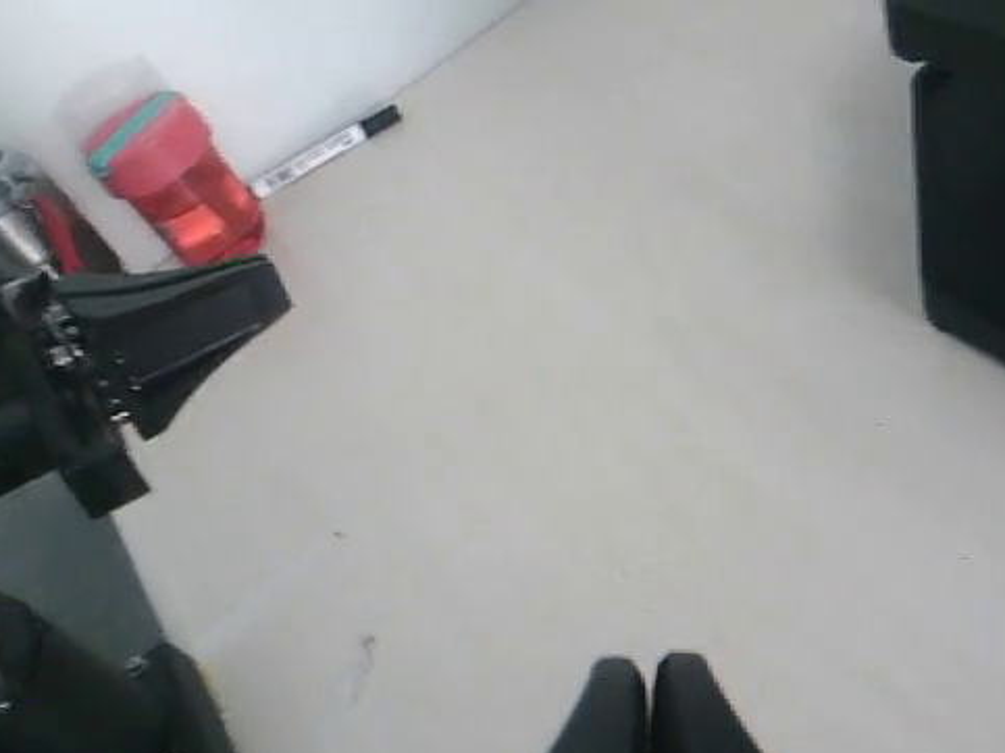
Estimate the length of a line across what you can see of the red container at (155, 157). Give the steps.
Physical size ≈ 7.2 cm
Edges: (147, 220), (216, 151)
Size in the image = √((216 - 147)² + (220 - 151)²) = 98 px
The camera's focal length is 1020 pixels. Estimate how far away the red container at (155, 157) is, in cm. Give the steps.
Distance = focal length · physical size / size in the image = 1020 · 7.2 / 98 = 74.9 cm
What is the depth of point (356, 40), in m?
0.869
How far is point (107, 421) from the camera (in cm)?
37.2
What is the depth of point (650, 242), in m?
0.665
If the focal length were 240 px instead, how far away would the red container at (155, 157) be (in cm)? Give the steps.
Distance = focal length · physical size / size in the image = 240 · 7.2 / 98 = 17.6 cm
